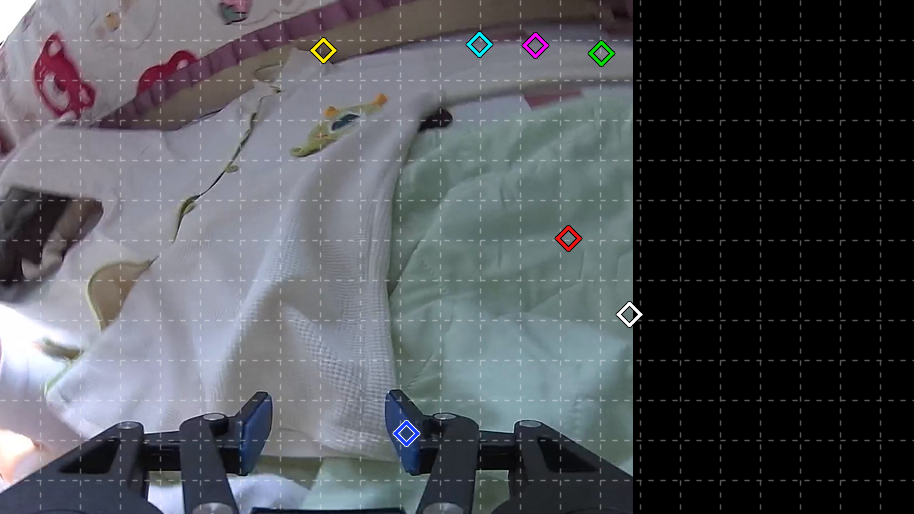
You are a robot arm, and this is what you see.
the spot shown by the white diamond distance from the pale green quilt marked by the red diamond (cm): 5.4
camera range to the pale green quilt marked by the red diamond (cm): 17.6
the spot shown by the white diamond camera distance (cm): 13.7
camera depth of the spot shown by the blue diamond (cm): 9.3
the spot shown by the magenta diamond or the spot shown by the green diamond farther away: spot shown by the magenta diamond
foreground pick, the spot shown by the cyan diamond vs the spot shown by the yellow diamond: spot shown by the cyan diamond
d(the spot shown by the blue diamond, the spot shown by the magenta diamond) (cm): 57.3
